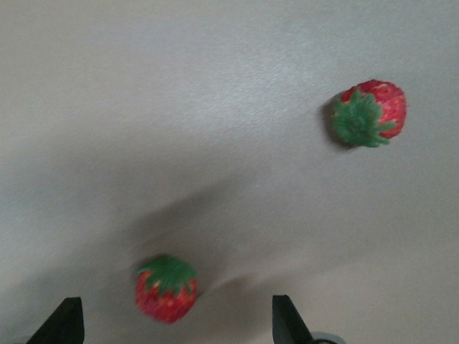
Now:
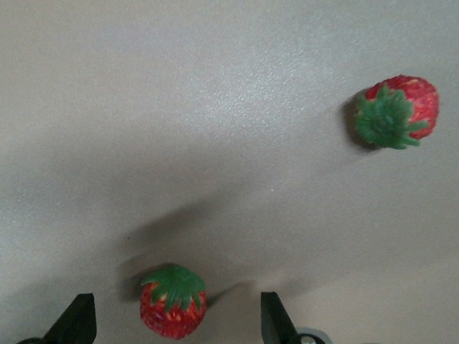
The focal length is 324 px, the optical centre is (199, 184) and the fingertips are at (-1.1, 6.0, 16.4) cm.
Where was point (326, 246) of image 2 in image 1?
[308, 237]
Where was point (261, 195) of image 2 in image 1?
[247, 190]
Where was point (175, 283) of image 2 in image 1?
[167, 272]
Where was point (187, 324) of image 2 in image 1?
[179, 309]
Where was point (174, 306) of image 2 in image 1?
[166, 292]
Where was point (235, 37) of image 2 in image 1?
[221, 44]
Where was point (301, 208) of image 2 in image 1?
[284, 203]
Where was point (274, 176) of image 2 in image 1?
[259, 172]
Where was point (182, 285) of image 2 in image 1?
[174, 273]
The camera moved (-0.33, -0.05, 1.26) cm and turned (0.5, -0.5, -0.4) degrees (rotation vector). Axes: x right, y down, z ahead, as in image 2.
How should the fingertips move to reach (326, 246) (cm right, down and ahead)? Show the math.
Match in image 1: (308, 237)
Lens distortion: small
Without the rotation = (308, 237) rotated by (-0.5, 0.5, 0.4) degrees = (311, 241)
Parallax in x = 311 - 326 = -15 px
Pixels from centre = 311 - 199 = 112 px
Depth = (focal length × move right - pixels from centre × move ahead) / parallax = (324 × (-0.33) - 112 × 1.26) / (-15) = (-106.92 - 141.12) / (-15) = -248.04 / (-15) = 16.5 cm
Right of the camera = (x - centre x) × depth / focal length = (326 - 199) × 16.5 / 324 = 6.5 cm
Down from the camera = (y - centre y) × depth / focal length = (246 - 184) × 16.5 / 324 = 3.2 cm
From the fingertips = (right, down, depth) - fingertips = (6.5, 3.2, 16.5) - (-1.1, 6.0, 16.4) = (7.6, -2.8, 0.1) cm
Would the fingertips close on that exact spot? no
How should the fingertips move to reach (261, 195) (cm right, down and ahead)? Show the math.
Match in image 1: (247, 190)
Lens distortion: small
Without the rotation = (247, 190) rotated by (-0.5, 0.5, 0.4) degrees = (250, 193)
Parallax in x = 250 - 261 = -11 px
Pixels from centre = 250 - 199 = 51 px
Depth = (focal length × move right - pixels from centre × move ahead) / parallax = (324 × (-0.33) - 51 × 1.26) / (-11) = (-106.92 - 64.26) / (-11) = -171.18 / (-11) = 15.6 cm
Right of the camera = (x - centre x) × depth / focal length = (261 - 199) × 15.6 / 324 = 3.0 cm
Down from the camera = (y - centre y) × depth / focal length = (195 - 184) × 15.6 / 324 = 0.5 cm
From the fingertips = (right, down, depth) - fingertips = (3.0, 0.5, 15.6) - (-1.1, 6.0, 16.4) = (4.1, -5.5, -0.8) cm
Would the fingertips close on that exact spot? no
